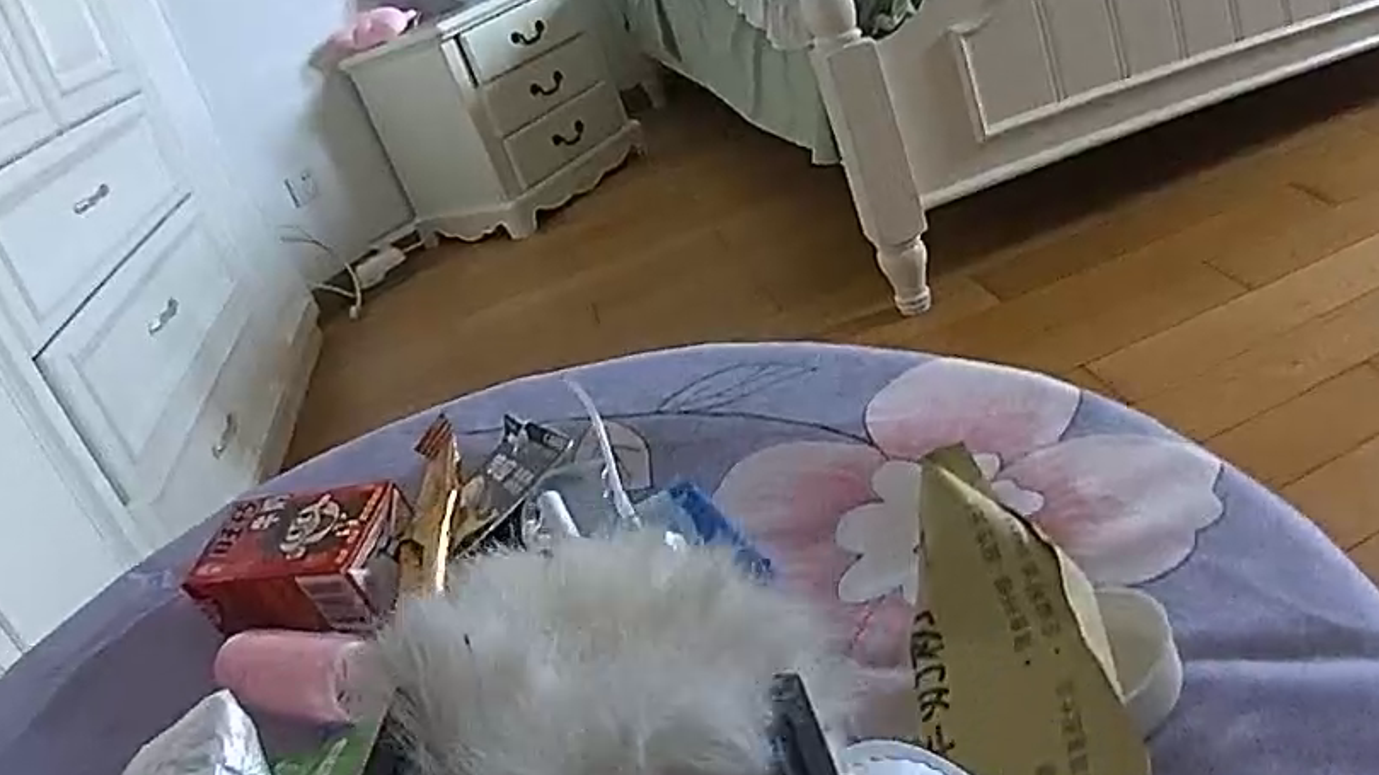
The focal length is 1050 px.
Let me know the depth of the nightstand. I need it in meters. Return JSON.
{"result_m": 2.57}
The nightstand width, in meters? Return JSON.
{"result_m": 0.67}
